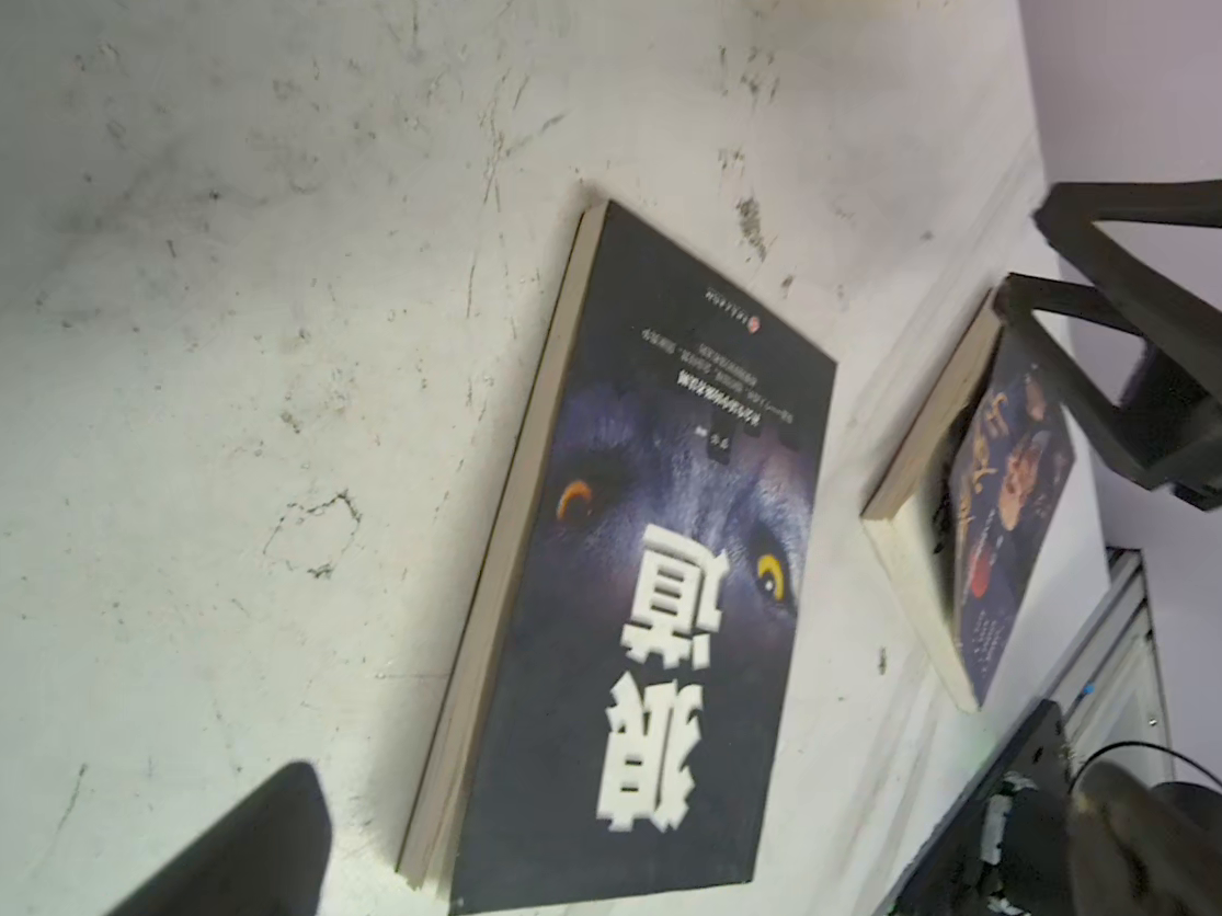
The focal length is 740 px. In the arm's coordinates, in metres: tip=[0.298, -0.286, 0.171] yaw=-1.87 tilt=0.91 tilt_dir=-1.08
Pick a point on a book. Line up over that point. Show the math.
Book: pixel (606, 732)
Going straight down, the gripper lands at: (326, 641)
Error right in the picture ≈ 0.082 m
Error up in the picture ≈ -0.034 m
Picture right, in the arm's axes = (cos(yaw), sin(yaw)) = (cos(-1.87), sin(-1.87)) = (-0.295, -0.956)
Picture up, in the arm's axes = (-sin(yaw), cos(yaw)) = (0.956, -0.295)
Move = error right · picture right + error up · picture up = 0.082 · (-0.295, -0.956) + (-0.034) · (0.956, -0.295) = (-0.057, -0.068) m
Target = tip + move = (0.298, -0.286) + (-0.057, -0.068) = (0.241, -0.354) m
Length of the move = √((-0.057)² + (-0.068)²) = 0.089 m
Lined up already (within 0.02 m)? 0.089 ≥ 0.02, so no
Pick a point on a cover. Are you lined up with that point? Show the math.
Cover: pixel (1015, 458)
Going straight down, the gripper lands at: (326, 641)
Error right in the picture ≈ 0.393 m
Error up in the picture ≈ 0.057 m
Picture right, in the arm's axes = (cos(yaw), sin(yaw)) = (cos(-1.87), sin(-1.87)) = (-0.295, -0.956)
Picture up, in the arm's axes = (-sin(yaw), cos(yaw)) = (0.956, -0.295)
Move = error right · picture right + error up · picture up = 0.393 · (-0.295, -0.956) + 0.057 · (0.956, -0.295) = (-0.061, -0.393) m
Target = tip + move = (0.298, -0.286) + (-0.061, -0.393) = (0.237, -0.679) m
Length of the move = √((-0.061)² + (-0.393)²) = 0.398 m
Lined up (within 0.02 m)? 0.398 ≥ 0.02, so no
